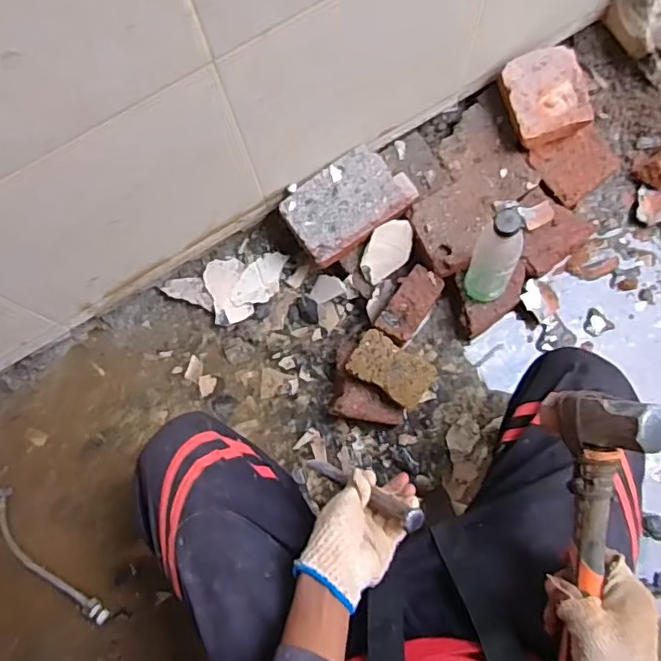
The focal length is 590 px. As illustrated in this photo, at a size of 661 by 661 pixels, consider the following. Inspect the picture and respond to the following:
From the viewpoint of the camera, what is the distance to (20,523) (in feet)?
2.690

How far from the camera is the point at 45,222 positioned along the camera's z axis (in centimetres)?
63.8

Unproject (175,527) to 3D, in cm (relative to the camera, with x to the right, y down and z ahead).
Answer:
(-15.3, 19.5, 57.9)

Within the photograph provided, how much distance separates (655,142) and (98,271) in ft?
2.710

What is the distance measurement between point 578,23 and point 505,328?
0.460 meters

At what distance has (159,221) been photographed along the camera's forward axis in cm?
73.9

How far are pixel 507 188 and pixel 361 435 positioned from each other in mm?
418

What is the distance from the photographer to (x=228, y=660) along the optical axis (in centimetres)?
51.1

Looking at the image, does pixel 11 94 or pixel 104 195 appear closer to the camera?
pixel 11 94

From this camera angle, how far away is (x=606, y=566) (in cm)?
46.7

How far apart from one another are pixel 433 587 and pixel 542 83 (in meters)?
0.680

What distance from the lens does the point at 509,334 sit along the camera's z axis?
0.867 meters

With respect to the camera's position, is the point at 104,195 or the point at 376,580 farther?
the point at 104,195

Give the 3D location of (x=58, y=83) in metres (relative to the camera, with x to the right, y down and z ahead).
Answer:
(-0.218, -0.198, 0.489)

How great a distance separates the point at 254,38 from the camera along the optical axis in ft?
1.827

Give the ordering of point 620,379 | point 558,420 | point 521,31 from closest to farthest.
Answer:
point 558,420
point 620,379
point 521,31

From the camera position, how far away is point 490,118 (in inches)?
34.71

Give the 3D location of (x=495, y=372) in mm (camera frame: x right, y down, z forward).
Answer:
(240, 62, 850)

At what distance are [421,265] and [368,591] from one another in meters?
0.442

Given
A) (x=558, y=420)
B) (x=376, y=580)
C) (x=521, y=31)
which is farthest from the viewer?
(x=521, y=31)

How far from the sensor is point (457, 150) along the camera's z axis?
0.882 m

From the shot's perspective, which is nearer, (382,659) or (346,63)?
(382,659)

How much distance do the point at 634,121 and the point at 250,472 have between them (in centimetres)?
77.8
